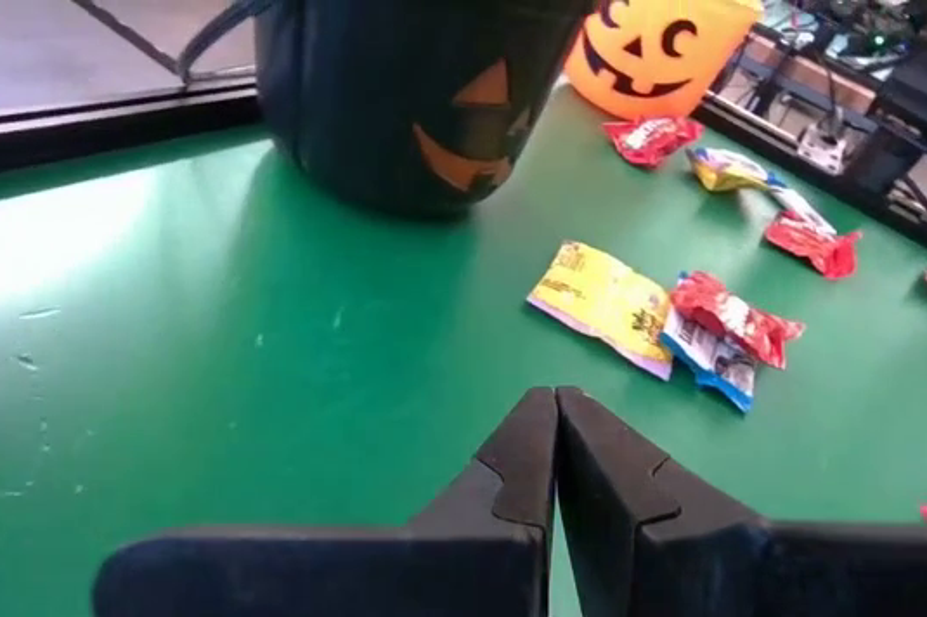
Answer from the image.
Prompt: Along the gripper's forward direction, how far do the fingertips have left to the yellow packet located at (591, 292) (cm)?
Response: 19.9 centimeters

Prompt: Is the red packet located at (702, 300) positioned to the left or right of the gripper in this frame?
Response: right

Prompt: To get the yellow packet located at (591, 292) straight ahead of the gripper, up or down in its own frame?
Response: down

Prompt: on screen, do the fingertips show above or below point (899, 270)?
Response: below

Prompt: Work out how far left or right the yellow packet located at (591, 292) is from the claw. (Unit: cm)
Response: 3.5 centimeters right

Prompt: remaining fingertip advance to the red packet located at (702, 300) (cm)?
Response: 20.3 centimeters

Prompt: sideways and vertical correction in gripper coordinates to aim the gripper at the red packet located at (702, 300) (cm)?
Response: 9.8 centimeters right and 4.3 centimeters down

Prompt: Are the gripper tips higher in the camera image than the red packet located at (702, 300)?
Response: no

